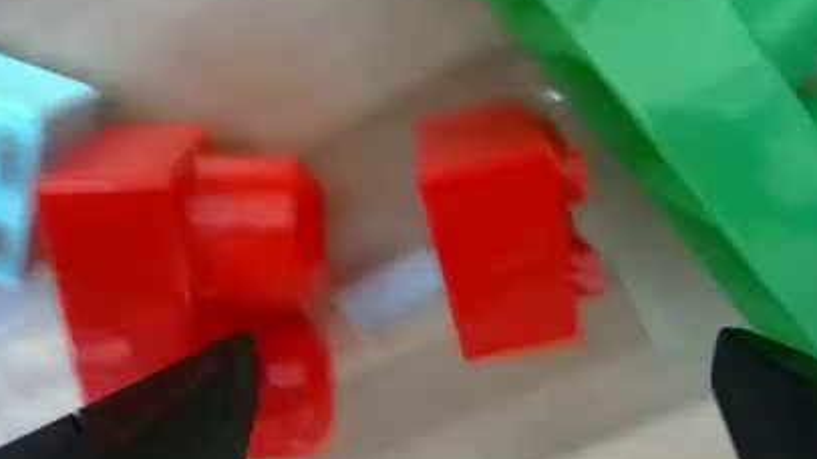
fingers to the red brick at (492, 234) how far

about 2.6 cm

